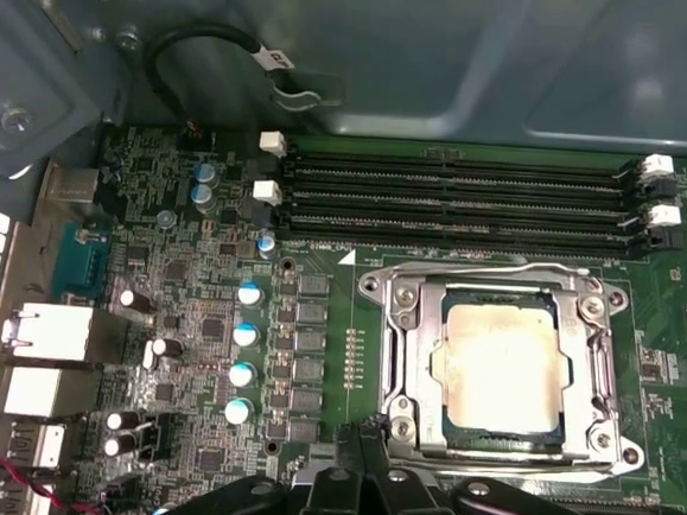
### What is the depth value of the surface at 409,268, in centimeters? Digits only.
18.3

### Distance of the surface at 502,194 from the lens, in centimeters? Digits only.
19.1

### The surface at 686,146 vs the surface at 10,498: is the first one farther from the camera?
yes

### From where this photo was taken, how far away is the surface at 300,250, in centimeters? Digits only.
18.5

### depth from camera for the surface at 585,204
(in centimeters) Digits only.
19.0

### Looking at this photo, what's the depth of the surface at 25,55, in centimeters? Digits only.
11.3

